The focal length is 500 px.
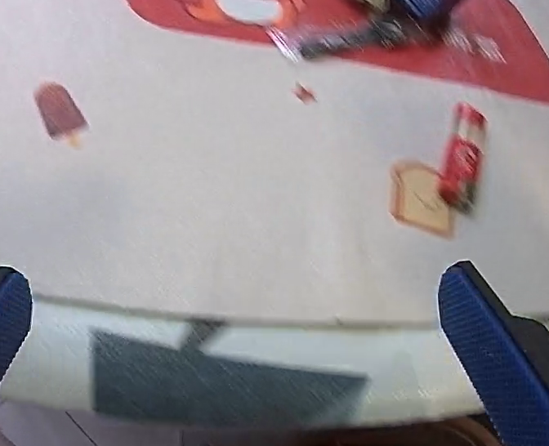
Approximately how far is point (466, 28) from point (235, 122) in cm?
25.3

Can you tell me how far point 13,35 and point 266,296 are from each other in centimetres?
20.4

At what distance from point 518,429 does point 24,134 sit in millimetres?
233

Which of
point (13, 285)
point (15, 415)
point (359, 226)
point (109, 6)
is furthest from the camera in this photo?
point (15, 415)

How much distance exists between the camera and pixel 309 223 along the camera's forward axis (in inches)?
9.67

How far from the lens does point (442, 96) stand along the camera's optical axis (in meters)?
0.328

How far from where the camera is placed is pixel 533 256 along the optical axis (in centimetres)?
27.6

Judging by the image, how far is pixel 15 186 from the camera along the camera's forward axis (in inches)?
8.20

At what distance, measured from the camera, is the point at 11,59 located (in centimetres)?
24.1

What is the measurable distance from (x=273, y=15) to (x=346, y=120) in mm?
97

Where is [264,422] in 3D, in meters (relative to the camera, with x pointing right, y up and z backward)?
(-0.003, -0.086, -0.203)

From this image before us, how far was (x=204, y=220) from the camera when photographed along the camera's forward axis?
230mm

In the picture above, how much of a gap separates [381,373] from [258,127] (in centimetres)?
14.2

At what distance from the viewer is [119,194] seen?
22.4cm

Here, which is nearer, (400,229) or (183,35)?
(400,229)

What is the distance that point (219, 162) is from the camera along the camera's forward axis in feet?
0.814

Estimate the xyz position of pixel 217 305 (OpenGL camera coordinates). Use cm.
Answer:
(-2.4, -3.5, -21.2)

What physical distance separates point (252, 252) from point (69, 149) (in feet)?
0.329

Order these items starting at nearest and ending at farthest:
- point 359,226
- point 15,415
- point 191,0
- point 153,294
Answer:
point 153,294 → point 359,226 → point 191,0 → point 15,415

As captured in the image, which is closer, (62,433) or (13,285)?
(13,285)

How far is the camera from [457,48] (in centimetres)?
36.8

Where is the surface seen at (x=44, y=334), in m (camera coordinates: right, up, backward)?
(-0.091, -0.048, -0.186)
